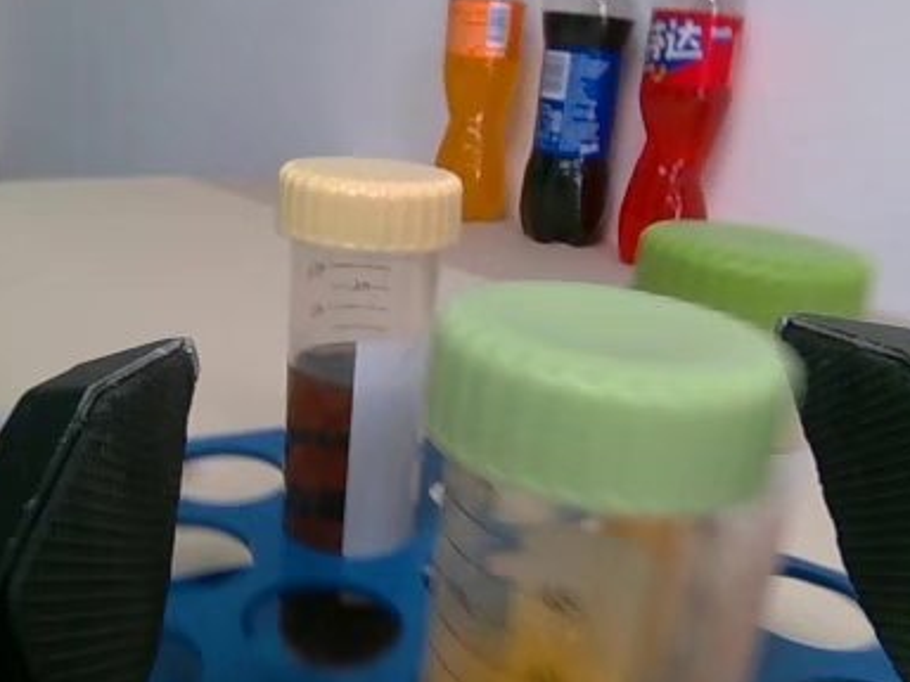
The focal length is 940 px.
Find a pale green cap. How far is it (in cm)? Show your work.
Position in the image: (588, 396)
Endpoints: (433, 361), (775, 437)
Size in the image = √((775 − 433)² + (437 − 361)²) = 350 px
Physical size ≈ 3.2 cm
Distance = focal length × physical size / size in the image = 940 × 3.2 / 350 = 8.6 cm
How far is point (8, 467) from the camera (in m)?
0.068
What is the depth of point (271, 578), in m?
0.177
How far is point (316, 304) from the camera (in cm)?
17.5
